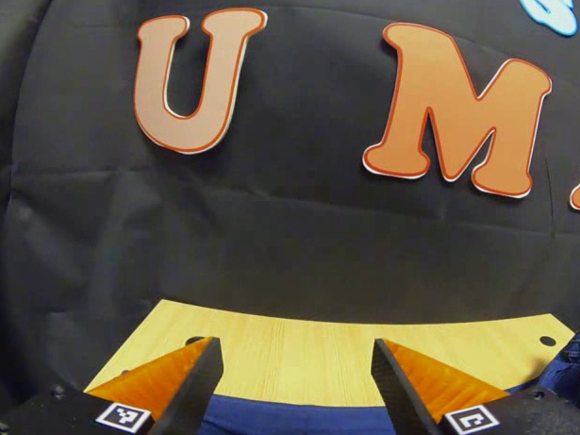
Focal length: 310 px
Is the surface at [509, 211] out past 40 centimeters from the camera?
Answer: yes
Taking 90 centimeters as the threshold, is the surface at [328, 230] beyond it from the camera?
Answer: no
depth from camera for the surface at [293, 393]
Measure in centimetres. Number only.
Answer: 51.3
Determine the distance from the surface at [293, 393] to the surface at [363, 391]. Measure in centimetres. Number only.
Answer: 14.4
Can you tell how far the surface at [363, 391] is from the camera? Measure in centimetres. Number only.
Answer: 51.5
how far away is the surface at [142, 379] from the camera in this shot
Measure in centimetres. Number only.
Answer: 9.7
